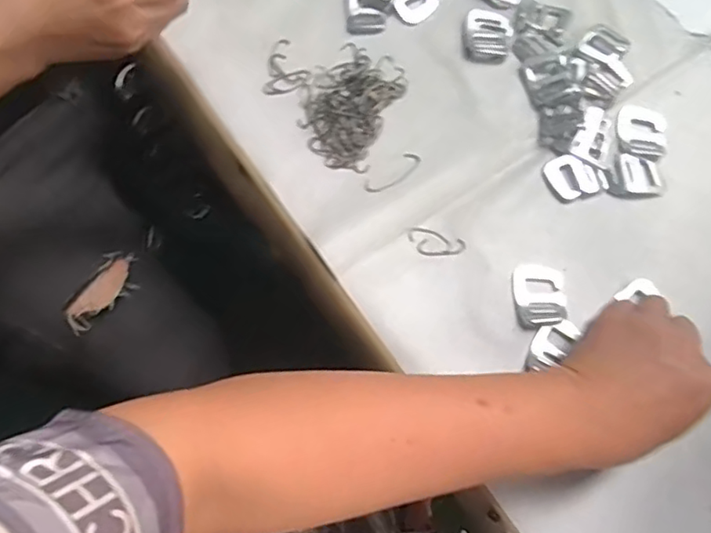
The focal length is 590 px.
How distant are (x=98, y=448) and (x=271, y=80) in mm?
335

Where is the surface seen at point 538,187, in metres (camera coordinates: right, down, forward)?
(0.142, -0.061, 0.450)

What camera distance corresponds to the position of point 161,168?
2.277 feet

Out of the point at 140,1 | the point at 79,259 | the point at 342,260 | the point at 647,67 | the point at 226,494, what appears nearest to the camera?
the point at 226,494

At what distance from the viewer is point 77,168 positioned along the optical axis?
1.944ft

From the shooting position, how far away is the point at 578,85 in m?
0.474

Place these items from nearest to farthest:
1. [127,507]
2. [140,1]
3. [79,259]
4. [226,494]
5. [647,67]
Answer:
[127,507]
[226,494]
[140,1]
[647,67]
[79,259]

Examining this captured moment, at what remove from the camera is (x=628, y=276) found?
0.428 metres

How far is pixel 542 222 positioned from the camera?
1.453 ft

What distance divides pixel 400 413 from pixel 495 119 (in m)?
0.271

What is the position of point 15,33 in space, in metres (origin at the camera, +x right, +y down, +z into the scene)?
(-0.200, -0.137, 0.349)

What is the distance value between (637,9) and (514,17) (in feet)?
0.360

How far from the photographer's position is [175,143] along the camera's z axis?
68.2cm

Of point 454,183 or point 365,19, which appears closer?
point 454,183

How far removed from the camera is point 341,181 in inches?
17.89

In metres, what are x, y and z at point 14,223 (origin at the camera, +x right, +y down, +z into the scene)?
(-0.325, -0.041, 0.570)

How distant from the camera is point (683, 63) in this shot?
48.2cm

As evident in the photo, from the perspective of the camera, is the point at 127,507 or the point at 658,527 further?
the point at 658,527

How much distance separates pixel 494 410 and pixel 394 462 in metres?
0.058

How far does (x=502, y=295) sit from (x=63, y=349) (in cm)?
42.0

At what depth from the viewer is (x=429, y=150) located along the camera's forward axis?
1.508ft

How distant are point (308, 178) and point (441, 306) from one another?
140 mm

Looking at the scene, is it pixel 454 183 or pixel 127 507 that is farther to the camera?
pixel 454 183
